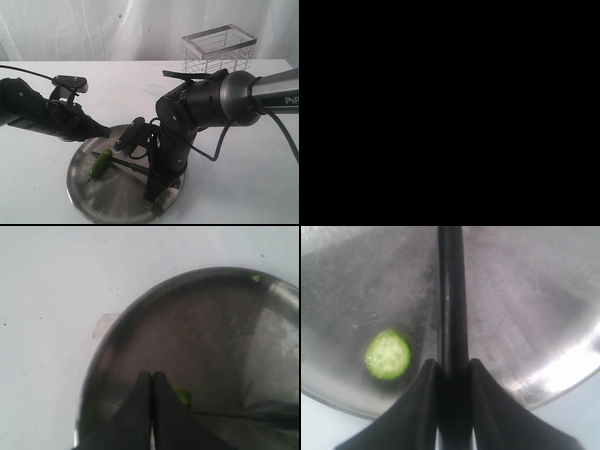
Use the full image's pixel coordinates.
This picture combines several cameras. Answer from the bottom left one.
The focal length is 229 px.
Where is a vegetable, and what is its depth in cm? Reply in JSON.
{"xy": [185, 396], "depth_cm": 18.8}
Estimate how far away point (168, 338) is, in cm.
20.2
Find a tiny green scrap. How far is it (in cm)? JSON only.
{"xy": [255, 279], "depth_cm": 22.1}
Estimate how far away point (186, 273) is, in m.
0.224
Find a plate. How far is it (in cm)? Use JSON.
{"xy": [196, 334], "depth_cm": 20.8}
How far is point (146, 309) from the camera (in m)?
0.204
